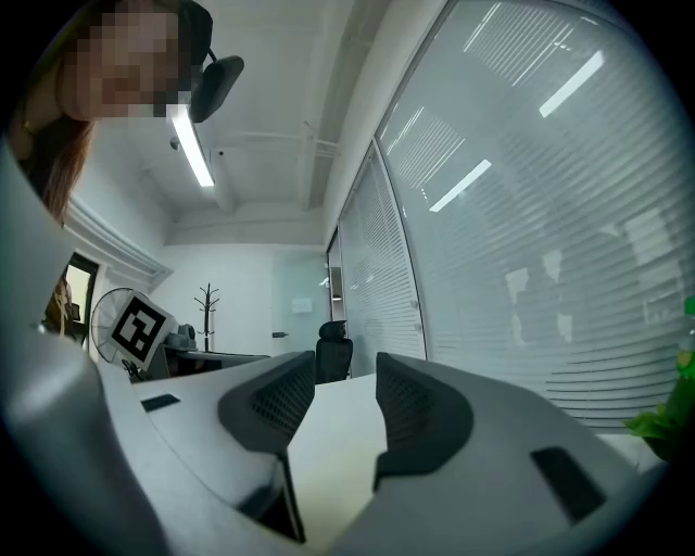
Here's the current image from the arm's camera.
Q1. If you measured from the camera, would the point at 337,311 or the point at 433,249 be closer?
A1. the point at 433,249

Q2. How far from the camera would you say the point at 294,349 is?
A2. about 203.1 centimeters

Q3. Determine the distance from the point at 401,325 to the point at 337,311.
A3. about 164.0 centimeters

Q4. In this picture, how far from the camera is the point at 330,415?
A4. about 47.1 centimeters

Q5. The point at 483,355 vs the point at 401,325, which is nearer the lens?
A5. the point at 483,355

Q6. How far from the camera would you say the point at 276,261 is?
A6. about 240.4 centimeters

